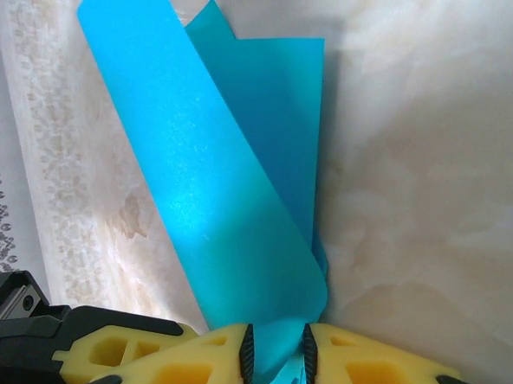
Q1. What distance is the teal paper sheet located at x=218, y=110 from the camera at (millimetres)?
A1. The camera is 86 millimeters from the teal paper sheet located at x=218, y=110.

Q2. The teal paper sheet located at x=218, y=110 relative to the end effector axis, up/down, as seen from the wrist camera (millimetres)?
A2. Move 58 millimeters up.

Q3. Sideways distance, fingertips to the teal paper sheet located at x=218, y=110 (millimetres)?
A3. From here, 15 millimeters left.

